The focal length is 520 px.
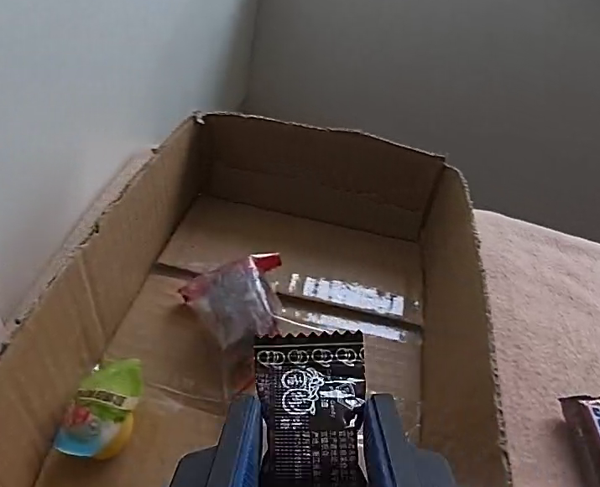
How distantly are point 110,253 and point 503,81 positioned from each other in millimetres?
673

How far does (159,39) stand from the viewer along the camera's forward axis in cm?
39.0

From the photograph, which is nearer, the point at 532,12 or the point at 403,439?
the point at 403,439

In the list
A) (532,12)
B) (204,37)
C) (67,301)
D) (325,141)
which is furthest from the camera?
(532,12)

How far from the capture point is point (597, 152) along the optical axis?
0.745 metres

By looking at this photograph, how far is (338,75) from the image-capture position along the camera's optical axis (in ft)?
2.459

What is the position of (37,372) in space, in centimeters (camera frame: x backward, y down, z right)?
(-16.7, 4.6, -9.6)

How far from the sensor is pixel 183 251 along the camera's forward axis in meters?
0.287

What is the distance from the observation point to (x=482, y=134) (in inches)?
30.20

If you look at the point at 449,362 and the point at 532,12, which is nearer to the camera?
the point at 449,362

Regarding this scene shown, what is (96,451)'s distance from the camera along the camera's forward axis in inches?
6.45

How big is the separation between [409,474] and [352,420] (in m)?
0.027

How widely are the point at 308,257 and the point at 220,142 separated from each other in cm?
9.1

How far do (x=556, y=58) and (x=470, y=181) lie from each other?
0.825ft

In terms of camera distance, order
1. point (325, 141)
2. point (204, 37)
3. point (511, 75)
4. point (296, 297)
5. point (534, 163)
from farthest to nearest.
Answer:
point (534, 163) → point (511, 75) → point (204, 37) → point (325, 141) → point (296, 297)

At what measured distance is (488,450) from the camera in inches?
6.12

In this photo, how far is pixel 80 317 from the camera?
201mm

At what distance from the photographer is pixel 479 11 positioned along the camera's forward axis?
0.657 meters

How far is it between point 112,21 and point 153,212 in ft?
0.458

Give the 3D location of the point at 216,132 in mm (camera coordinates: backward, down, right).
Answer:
(-313, -69, -51)

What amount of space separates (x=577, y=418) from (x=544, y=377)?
36 millimetres

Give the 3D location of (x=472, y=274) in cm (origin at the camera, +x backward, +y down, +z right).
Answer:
(-22.8, 1.4, 7.9)

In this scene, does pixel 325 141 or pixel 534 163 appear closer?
pixel 325 141
